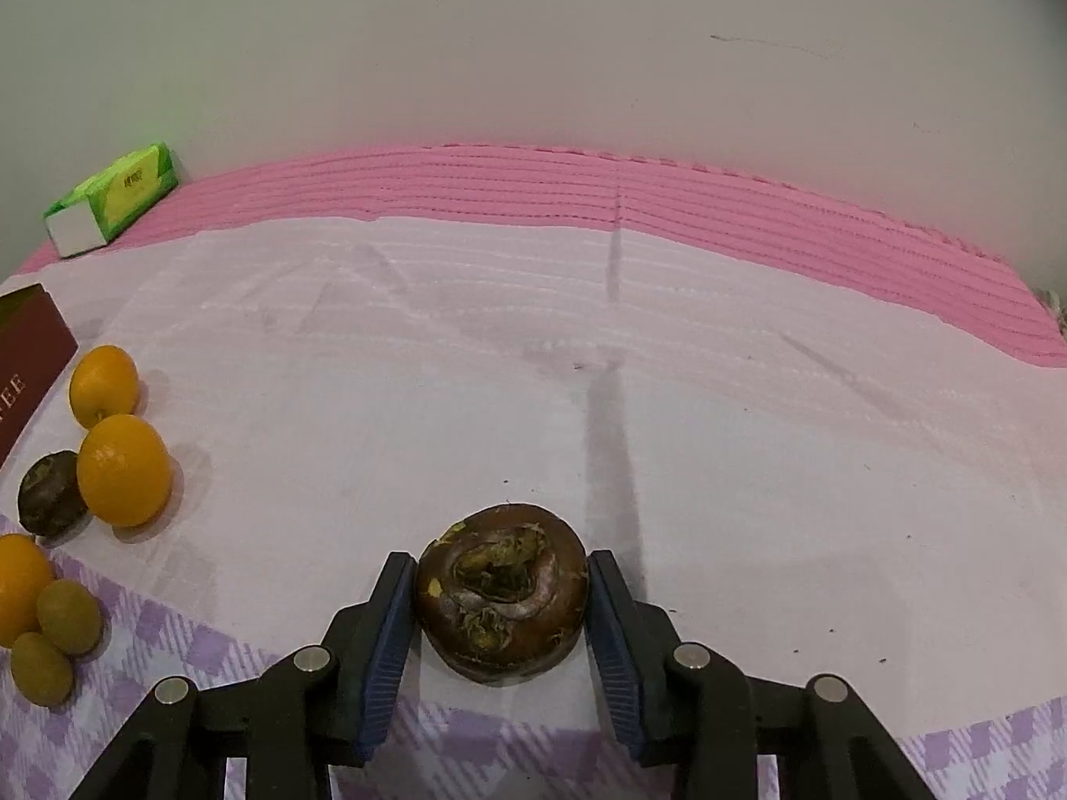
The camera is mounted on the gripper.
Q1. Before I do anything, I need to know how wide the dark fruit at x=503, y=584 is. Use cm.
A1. 3.9

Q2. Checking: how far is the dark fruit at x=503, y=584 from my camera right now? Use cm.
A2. 10.1

